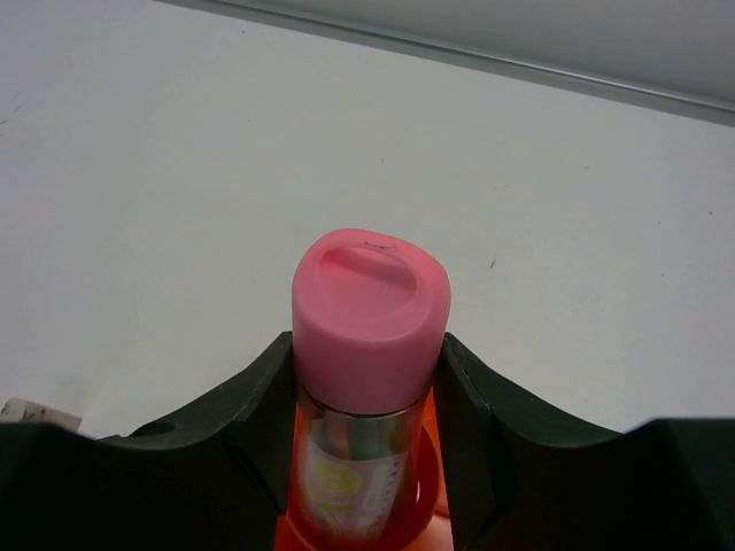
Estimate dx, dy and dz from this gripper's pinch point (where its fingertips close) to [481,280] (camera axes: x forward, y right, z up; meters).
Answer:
(0.194, 0.083, 0.022)

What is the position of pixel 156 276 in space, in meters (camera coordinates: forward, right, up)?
(0.347, -0.169, 0.004)

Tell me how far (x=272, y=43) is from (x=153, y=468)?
0.522 metres

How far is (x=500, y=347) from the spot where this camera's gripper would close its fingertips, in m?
0.193

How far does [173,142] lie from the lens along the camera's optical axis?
0.413 meters

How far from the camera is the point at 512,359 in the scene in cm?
31.3

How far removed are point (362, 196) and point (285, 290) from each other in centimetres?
10.5

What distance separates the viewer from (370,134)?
0.415 m

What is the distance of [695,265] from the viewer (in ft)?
1.135

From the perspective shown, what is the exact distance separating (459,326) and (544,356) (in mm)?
62

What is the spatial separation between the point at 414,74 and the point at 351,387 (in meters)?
0.414

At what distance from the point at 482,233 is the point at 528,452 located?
0.316 metres

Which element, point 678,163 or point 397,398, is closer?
point 397,398

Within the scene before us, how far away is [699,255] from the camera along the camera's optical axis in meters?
0.350

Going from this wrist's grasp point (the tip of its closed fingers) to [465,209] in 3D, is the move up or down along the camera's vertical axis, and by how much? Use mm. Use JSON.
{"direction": "up", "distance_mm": 81}

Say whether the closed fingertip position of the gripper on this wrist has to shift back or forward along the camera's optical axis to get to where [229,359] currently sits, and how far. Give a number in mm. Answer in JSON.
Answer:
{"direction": "forward", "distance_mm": 166}

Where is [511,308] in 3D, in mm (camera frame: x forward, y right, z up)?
(332, 100, -20)

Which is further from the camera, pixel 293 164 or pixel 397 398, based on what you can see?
pixel 293 164

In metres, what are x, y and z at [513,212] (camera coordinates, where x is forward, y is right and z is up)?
(0.371, 0.114, 0.056)

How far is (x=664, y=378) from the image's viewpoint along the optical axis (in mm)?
305

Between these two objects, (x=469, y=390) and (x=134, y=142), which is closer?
(x=469, y=390)

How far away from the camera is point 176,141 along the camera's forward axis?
0.414 m

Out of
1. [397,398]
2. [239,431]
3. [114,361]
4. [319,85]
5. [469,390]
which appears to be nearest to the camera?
[239,431]

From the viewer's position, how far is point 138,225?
0.370 metres

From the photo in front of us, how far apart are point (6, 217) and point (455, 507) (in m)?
0.437

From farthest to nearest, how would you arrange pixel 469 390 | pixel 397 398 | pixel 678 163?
pixel 678 163 > pixel 397 398 > pixel 469 390

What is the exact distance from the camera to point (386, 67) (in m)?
0.459
